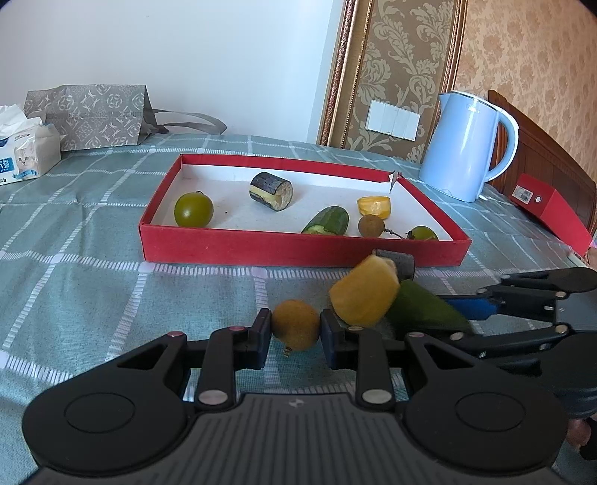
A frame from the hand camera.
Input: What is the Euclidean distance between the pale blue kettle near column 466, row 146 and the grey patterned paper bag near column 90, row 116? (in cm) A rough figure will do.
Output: roughly 75 centimeters
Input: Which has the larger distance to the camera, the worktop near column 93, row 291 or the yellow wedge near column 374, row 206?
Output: the yellow wedge
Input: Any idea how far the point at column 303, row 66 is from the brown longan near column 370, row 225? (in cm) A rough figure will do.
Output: roughly 64 centimeters
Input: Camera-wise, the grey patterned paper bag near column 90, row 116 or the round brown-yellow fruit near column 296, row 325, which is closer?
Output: the round brown-yellow fruit
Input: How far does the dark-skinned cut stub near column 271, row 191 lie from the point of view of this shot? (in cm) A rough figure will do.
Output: roughly 28 centimeters
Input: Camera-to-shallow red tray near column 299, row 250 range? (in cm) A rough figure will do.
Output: roughly 21 centimeters
